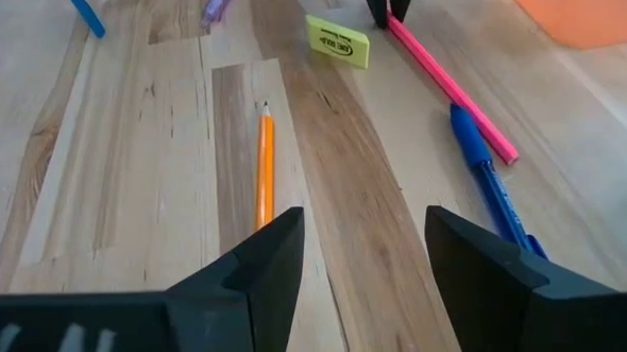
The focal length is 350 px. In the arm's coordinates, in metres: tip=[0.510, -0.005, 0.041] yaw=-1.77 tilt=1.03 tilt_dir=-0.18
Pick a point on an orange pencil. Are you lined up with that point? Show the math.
Orange pencil: pixel (265, 166)
Where the gripper would land if it went straight down: (365, 273)
Gap right in the picture ≈ -0.049 m
Gap up in the picture ≈ 0.053 m
Picture right, in the arm's axes = (cos(yaw), sin(yaw)) = (cos(-1.77), sin(-1.77)) = (-0.198, -0.980)
Picture up, in the arm's axes = (-sin(yaw), cos(yaw)) = (0.980, -0.198)
Move = gap right × picture right + gap up × picture up = -0.049 × (-0.198, -0.980) + 0.053 × (0.980, -0.198) = (0.062, 0.038) m
New position = tip + move = (0.510, -0.005) + (0.062, 0.038) = (0.572, 0.033) m
Length of the move = √(0.062² + 0.038²) = 0.073 m
Lined up (within 0.02 m)? 0.073 ≥ 0.02, so no
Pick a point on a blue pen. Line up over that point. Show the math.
Blue pen: pixel (490, 183)
Where the gripper would land if it went straight down: (365, 273)
Gap right in the picture ≈ 0.061 m
Gap up in the picture ≈ 0.041 m
Picture right, in the arm's axes = (cos(yaw), sin(yaw)) = (cos(-1.77), sin(-1.77)) = (-0.198, -0.980)
Picture up, in the arm's axes = (-sin(yaw), cos(yaw)) = (0.980, -0.198)
Move = gap right × picture right + gap up × picture up = 0.061 × (-0.198, -0.980) + 0.041 × (0.980, -0.198) = (0.028, -0.068) m
New position = tip + move = (0.510, -0.005) + (0.028, -0.068) = (0.538, -0.073) m
Length of the move = √(0.028² + (-0.068)²) = 0.074 m
Lined up already (within 0.02 m)? 0.074 ≥ 0.02, so no
